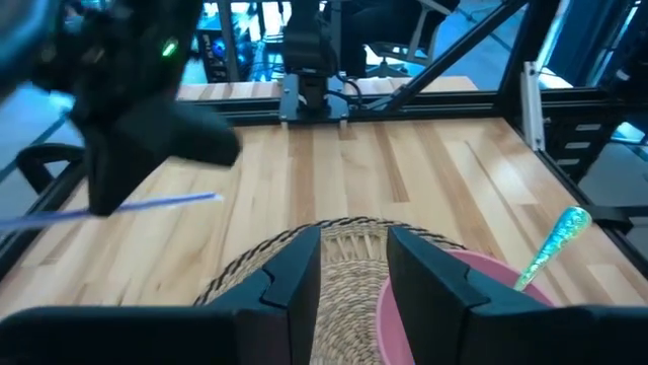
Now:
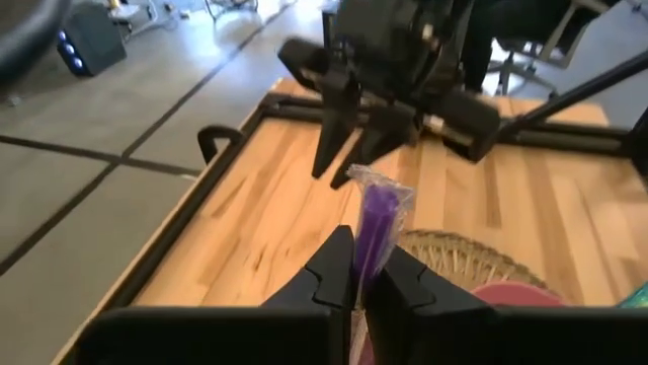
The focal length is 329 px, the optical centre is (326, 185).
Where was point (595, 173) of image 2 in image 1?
[480, 134]
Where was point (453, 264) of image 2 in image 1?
[366, 249]
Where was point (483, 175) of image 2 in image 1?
[379, 152]
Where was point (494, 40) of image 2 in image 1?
[366, 47]
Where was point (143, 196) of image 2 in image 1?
out of view
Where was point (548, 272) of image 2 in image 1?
[463, 233]
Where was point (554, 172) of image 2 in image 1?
[445, 138]
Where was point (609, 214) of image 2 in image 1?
[501, 168]
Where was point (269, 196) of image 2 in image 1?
[129, 221]
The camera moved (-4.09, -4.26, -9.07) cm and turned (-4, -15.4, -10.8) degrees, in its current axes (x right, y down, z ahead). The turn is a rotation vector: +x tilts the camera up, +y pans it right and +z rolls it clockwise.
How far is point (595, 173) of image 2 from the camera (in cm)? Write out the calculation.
Same point in image 1: (480, 134)
Lens distortion: small
Corrected for the turn = (480, 134) rotated by (4, 15.4, 10.8) degrees = (621, 143)
Disparity in y = 143 − 173 = -30 px
Pixels from centre = 143 − 185 = -42 px
Depth = (focal length × move down − pixels from centre × move ahead) ÷ disparity = (329 × (-4.26) − (-42) × (-9.07)) ÷ (-30) = (-1401.54 − 380.94) ÷ (-30) = -1782.48 ÷ (-30) = 59.4 cm
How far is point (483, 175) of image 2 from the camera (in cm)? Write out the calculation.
Same point in image 1: (379, 152)
Lens distortion: small
Corrected for the turn = (379, 152) rotated by (4, 15.4, 10.8) degrees = (485, 145)
Disparity in y = 145 − 175 = -30 px
Pixels from centre = 145 − 185 = -40 px
Depth = (focal length × move down − pixels from centre × move ahead) ÷ disparity = (329 × (-4.26) − (-40) × (-9.07)) ÷ (-30) = (-1401.54 − 362.8) ÷ (-30) = -1764.34 ÷ (-30) = 58.8 cm
